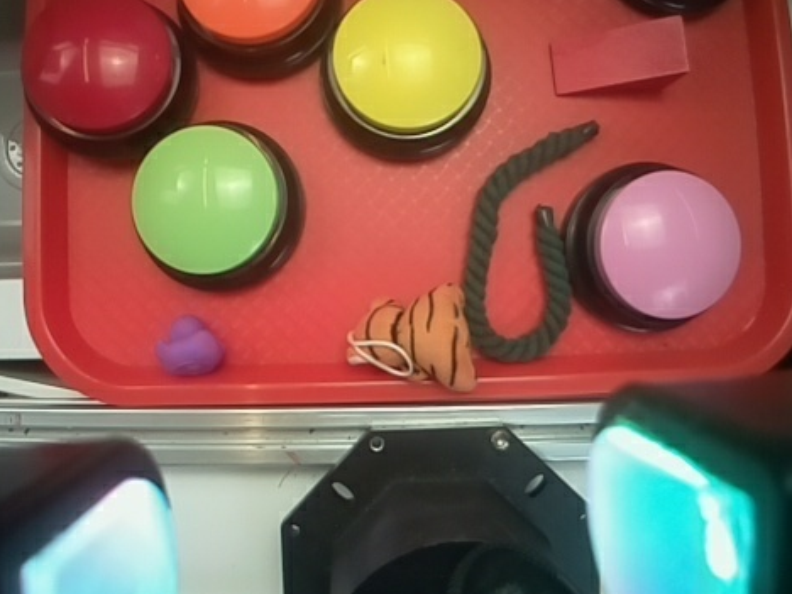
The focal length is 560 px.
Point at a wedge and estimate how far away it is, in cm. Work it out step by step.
Location: (620, 58)
Endpoints: (552, 68), (686, 44)
Apparent size = sqrt((686 - 552)^2 + (68 - 44)^2) = 136 px
True size: about 6.7 cm
Depth = focal length * true size / apparent size = 560 * 6.7 / 136 = 27.6 cm
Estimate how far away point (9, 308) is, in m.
0.300
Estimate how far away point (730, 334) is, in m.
0.295
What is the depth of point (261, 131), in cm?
29.6
